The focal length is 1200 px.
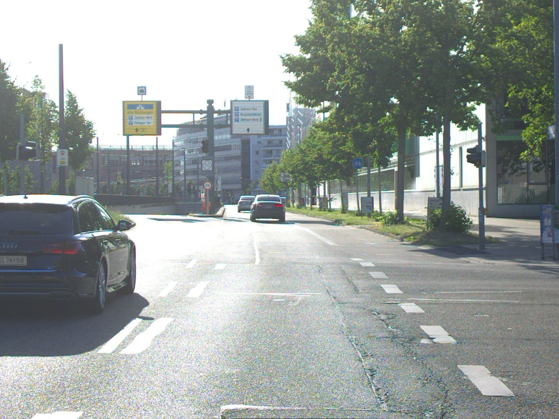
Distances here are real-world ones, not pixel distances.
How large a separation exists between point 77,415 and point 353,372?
2.79 m

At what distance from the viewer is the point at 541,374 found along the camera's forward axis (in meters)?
10.1

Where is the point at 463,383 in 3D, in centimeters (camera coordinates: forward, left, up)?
(958, -147, -138)

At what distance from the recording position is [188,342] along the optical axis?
11.8m

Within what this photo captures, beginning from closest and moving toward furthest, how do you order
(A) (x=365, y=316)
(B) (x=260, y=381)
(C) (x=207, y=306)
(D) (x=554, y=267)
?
(B) (x=260, y=381) < (A) (x=365, y=316) < (C) (x=207, y=306) < (D) (x=554, y=267)

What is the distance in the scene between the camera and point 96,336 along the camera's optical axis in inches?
492

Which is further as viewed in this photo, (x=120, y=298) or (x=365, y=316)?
(x=120, y=298)

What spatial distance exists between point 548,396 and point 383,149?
160 ft

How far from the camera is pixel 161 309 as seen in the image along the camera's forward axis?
596 inches

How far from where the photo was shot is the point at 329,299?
1688 centimetres

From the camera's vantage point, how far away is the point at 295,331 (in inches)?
509

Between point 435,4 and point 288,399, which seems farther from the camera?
point 435,4

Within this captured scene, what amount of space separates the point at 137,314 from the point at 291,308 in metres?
2.10

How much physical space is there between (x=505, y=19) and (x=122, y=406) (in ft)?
104

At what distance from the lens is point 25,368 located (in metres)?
10.2

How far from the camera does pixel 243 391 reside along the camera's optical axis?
919cm

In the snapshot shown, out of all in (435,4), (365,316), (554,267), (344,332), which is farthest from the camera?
(435,4)

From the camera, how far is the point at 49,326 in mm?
13167

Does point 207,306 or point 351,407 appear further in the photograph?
point 207,306

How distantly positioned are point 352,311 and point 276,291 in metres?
3.20

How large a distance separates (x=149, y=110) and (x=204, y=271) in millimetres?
57967

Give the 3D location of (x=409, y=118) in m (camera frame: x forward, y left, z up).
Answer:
(48.07, -5.21, 3.62)

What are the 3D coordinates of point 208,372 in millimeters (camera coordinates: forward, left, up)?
(9930, 586, -1346)
